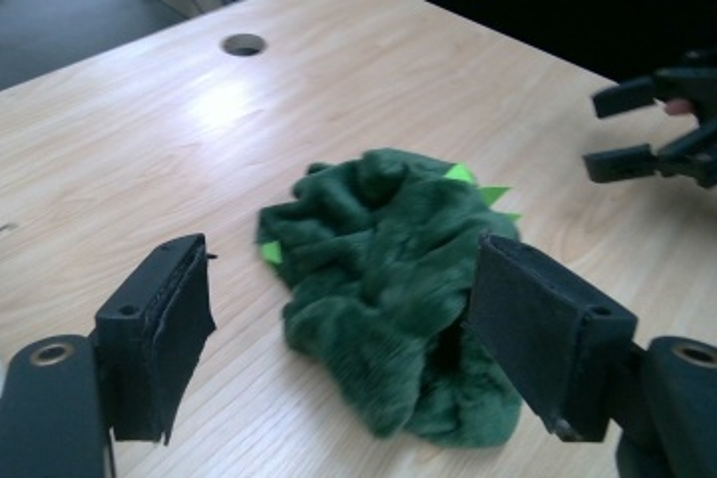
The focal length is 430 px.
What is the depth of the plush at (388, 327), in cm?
22.6
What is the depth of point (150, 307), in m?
0.072
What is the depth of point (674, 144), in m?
0.279
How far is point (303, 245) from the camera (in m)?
0.266
